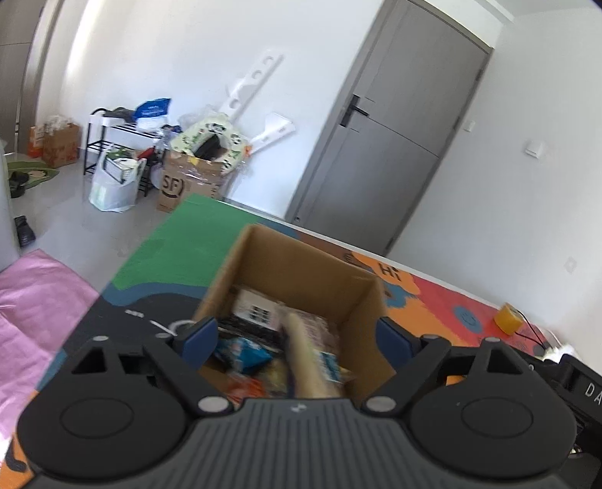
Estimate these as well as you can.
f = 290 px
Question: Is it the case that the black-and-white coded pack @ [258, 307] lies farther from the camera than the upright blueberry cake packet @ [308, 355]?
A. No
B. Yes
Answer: B. Yes

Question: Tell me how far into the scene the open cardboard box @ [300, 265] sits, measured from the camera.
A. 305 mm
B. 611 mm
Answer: A. 305 mm

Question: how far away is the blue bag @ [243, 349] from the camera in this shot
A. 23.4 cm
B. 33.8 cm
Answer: A. 23.4 cm

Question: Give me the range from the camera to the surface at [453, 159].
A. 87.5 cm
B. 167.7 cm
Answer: B. 167.7 cm

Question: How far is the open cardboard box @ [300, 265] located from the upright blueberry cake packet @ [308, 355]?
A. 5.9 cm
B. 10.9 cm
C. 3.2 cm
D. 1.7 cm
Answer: B. 10.9 cm

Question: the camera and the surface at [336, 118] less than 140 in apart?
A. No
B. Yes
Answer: B. Yes

